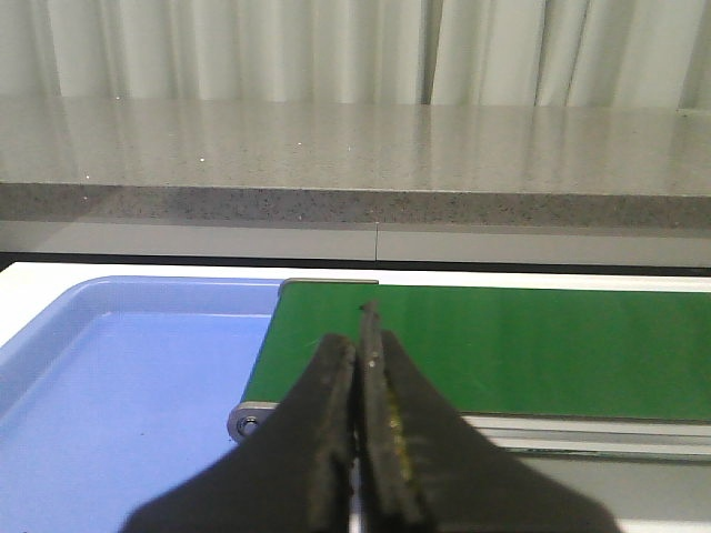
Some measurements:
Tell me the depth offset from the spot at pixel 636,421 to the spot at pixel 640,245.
I'd say 29.8 centimetres.
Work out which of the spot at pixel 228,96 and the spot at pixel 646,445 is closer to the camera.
The spot at pixel 646,445 is nearer the lens.
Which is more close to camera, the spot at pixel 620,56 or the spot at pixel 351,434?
The spot at pixel 351,434 is in front.
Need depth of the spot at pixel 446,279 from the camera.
Approximately 60.0 centimetres.
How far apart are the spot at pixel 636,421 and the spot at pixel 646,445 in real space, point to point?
1.6 centimetres
